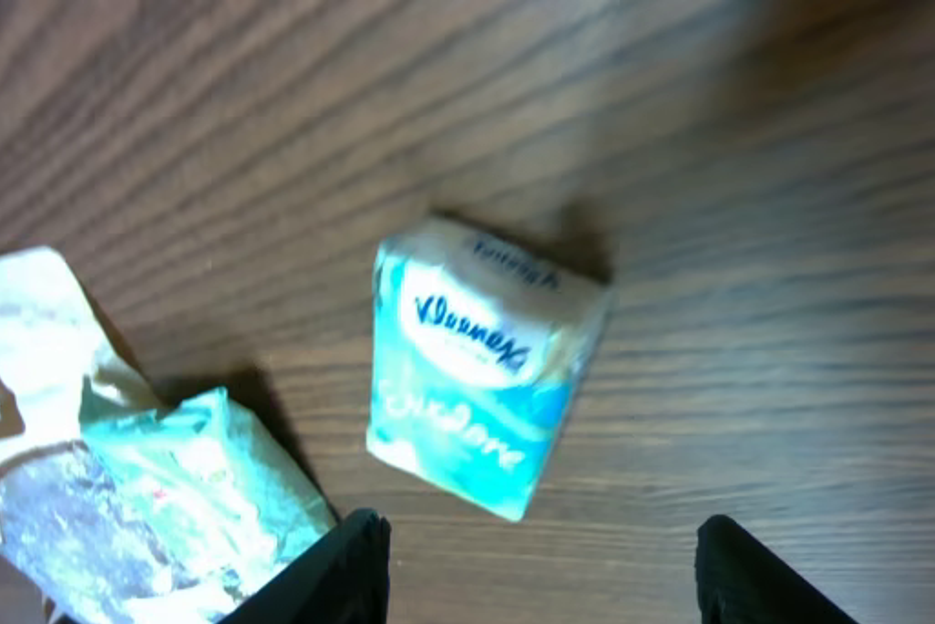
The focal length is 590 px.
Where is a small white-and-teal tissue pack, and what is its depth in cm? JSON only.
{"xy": [491, 318], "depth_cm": 13.1}
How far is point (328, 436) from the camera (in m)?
0.22
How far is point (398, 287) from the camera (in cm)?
13.7
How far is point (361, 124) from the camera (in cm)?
14.4
